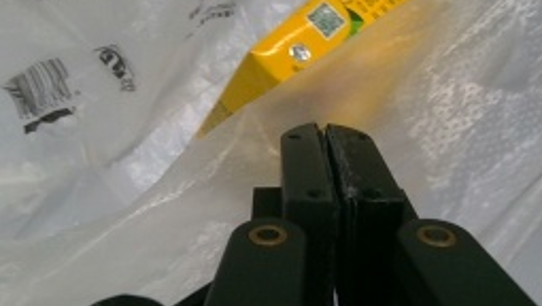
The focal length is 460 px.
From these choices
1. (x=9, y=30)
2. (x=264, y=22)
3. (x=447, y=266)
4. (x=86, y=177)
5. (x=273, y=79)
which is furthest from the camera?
(x=264, y=22)

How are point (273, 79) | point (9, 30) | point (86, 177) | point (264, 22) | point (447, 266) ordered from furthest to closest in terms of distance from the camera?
1. point (264, 22)
2. point (86, 177)
3. point (9, 30)
4. point (273, 79)
5. point (447, 266)

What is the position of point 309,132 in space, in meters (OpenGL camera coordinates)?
(0.009, 0.005, -0.110)

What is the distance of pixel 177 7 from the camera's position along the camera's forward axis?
21.6 centimetres

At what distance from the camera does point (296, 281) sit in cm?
6.3

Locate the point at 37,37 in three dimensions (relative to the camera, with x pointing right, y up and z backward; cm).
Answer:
(-9.5, 4.7, -18.7)

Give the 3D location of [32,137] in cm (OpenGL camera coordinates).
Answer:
(-10.1, 0.7, -19.6)

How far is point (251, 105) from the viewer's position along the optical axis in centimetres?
13.2

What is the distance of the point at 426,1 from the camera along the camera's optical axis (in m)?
0.139

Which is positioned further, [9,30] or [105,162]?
[105,162]

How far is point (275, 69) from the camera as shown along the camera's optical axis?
0.424ft

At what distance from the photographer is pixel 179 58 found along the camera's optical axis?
0.227m

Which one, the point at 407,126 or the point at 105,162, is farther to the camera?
the point at 105,162

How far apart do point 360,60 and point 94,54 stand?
4.91 inches

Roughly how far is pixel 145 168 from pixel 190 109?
3.7 cm

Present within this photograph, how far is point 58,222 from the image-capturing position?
0.651 feet

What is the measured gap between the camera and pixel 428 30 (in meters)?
0.135

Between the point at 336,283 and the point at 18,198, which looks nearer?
the point at 336,283

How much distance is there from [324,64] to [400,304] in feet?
0.234

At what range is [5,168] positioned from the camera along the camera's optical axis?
0.193 metres

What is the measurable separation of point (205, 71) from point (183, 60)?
0.044 feet

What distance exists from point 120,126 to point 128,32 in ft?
0.137

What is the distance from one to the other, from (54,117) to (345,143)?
0.482ft
